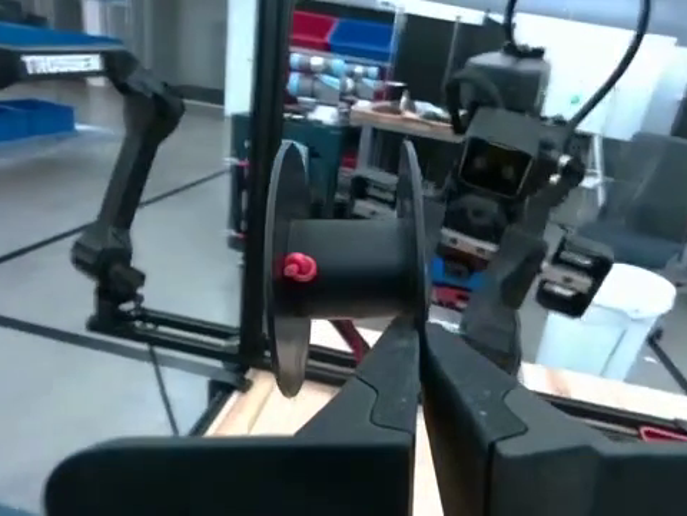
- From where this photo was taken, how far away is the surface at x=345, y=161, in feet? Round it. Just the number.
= 8
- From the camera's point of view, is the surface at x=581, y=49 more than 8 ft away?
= Yes
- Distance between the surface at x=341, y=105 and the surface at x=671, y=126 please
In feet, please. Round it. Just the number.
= 11
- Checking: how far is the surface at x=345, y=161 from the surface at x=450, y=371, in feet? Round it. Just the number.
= 8
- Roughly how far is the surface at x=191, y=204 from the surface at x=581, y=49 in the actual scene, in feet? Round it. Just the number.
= 12
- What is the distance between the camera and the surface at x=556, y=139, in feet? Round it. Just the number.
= 1
